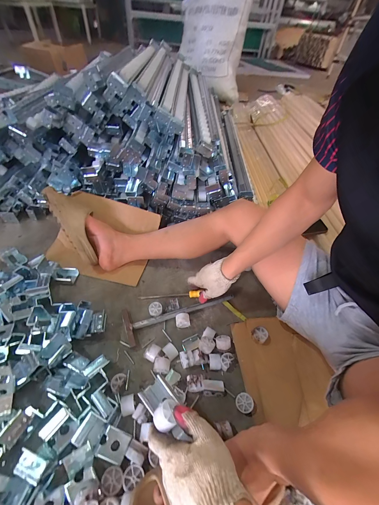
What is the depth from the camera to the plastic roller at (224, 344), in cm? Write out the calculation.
Opposite edges: (223, 334), (223, 352)
Real size across the line of sight ≈ 4.2 cm
Size in pixels = 352 - 334 = 18 px
Focal length ≈ 220 px
Depth = focal length · real size / size in pixels = 220 · 4.2 / 18 = 51.3 cm
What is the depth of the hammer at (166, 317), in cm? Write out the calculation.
Opposite edges: (122, 315), (231, 298)
Real size across the line of sight ≈ 29.9 cm
Size in pixels = √((231 - 122)² + (315 - 298)²) = 110 px
Depth = focal length · real size / size in pixels = 220 · 29.9 / 110 = 59.8 cm
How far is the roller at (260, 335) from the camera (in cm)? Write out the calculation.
Opposite edges: (260, 326), (260, 344)
Real size across the line of sight ≈ 4.5 cm
Size in pixels = 344 - 326 = 18 px
Depth = focal length · real size / size in pixels = 220 · 4.5 / 18 = 55.0 cm
